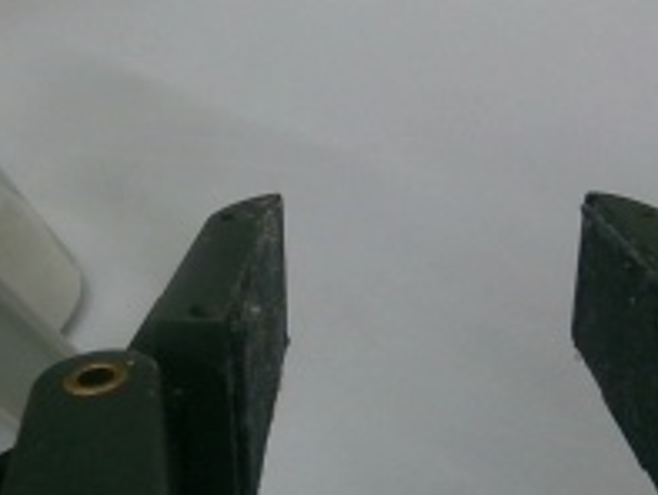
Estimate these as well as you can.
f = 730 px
Operator: Would the spot at pixel (455, 98) be more than 4 inches from the camera in this shot? Answer yes or no.
Robot: yes
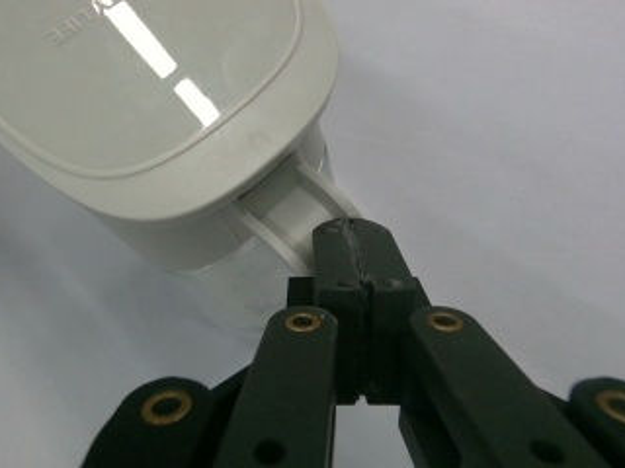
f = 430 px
Operator: Would the spot at pixel (315, 342) be more than 2 inches from the camera in this shot? Answer yes or no.
Robot: yes
